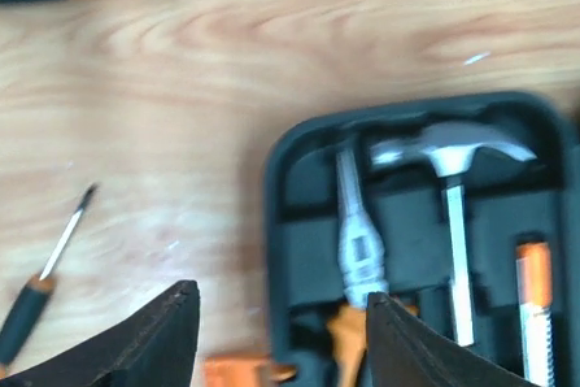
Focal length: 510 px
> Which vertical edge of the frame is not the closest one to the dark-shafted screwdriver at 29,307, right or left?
right
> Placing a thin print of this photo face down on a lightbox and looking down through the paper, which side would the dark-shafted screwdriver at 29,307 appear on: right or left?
right
